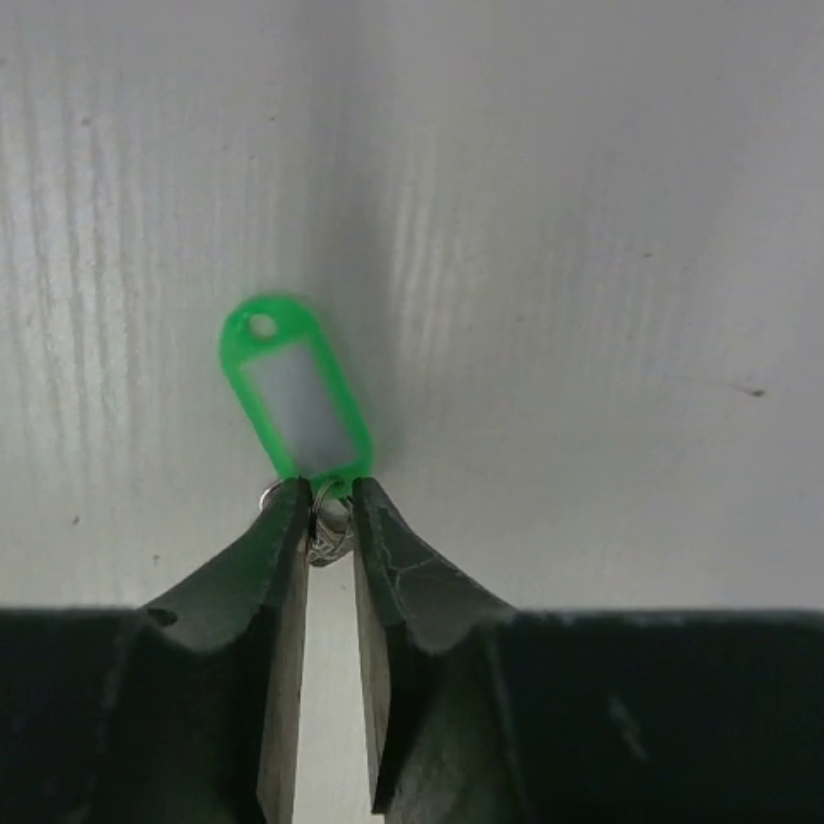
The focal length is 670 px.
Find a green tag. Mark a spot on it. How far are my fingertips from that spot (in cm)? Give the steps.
Where the fingertips would meet: at (331, 490), depth ≈ 14.9 cm
Green tag: at (280, 368), depth ≈ 14.2 cm
Ahead = object depth - fingertip depth = 14.2 - 14.9 = -0.7 cm
Right of the fingertips ≈ -1.1 cm
Down from the fingertips ≈ -2.7 cm
Straight-line distance = sqrt(ahead^2 + right^2 + down^2) = sqrt((-0.7)^2 + (-1.1)^2 + (-2.7)^2) = 3.0 cm
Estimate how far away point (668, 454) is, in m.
0.16
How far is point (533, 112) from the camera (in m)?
0.12
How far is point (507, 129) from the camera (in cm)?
12.6
